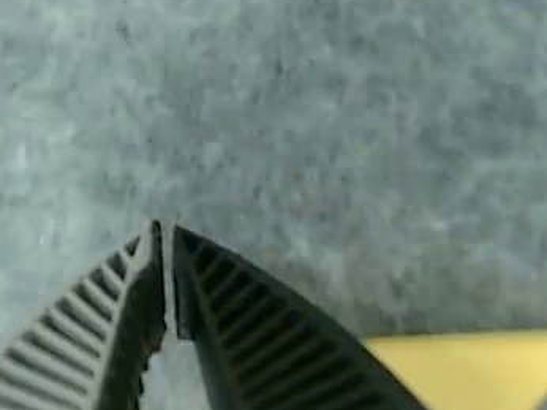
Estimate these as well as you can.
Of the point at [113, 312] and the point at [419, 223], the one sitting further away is the point at [419, 223].
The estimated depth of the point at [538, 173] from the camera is 0.158 m.
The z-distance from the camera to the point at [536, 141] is 0.157 m.
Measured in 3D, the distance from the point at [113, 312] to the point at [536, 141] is 0.100 m.
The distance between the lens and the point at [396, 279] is 0.159 m.
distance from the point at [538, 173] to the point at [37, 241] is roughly 0.110 m
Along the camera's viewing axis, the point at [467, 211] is 0.158 m out.
